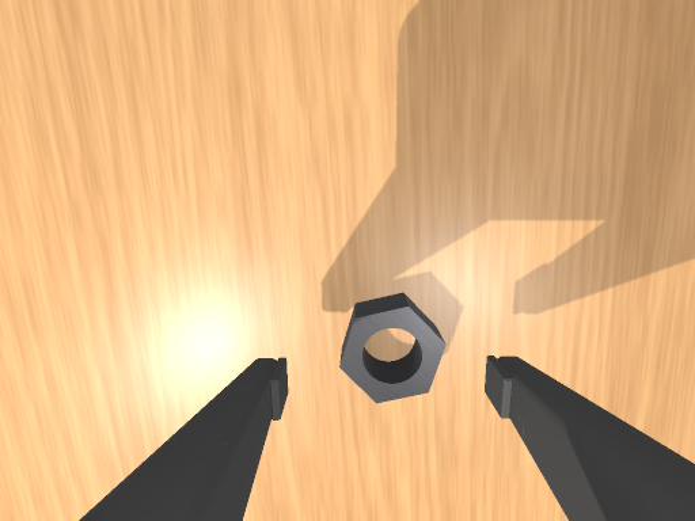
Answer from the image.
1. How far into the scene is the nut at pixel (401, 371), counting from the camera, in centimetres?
Roughly 14.0 centimetres.
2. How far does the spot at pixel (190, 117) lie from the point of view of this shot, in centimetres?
That's 13.4 centimetres.
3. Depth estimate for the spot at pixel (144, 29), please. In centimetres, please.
It's roughly 12.9 centimetres from the lens.
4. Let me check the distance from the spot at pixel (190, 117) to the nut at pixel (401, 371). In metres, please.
Looks like 0.117 metres.
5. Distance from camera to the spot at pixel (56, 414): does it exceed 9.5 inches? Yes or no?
no
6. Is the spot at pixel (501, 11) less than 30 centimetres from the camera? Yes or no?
yes
